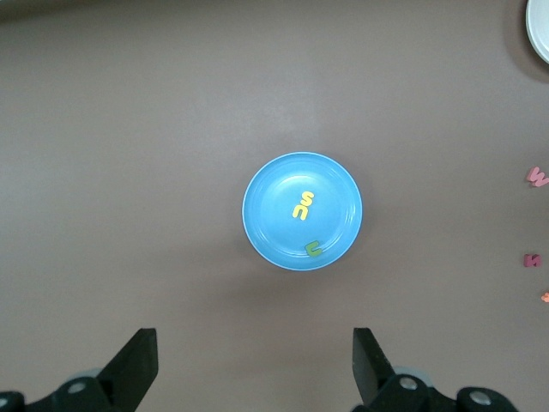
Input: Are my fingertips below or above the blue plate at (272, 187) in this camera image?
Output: below
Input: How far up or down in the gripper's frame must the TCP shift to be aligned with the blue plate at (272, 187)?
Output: 6.5 centimeters up
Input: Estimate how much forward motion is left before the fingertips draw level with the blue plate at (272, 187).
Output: 40.2 centimeters
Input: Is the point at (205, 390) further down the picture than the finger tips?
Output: yep
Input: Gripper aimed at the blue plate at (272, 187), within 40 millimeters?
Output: nope
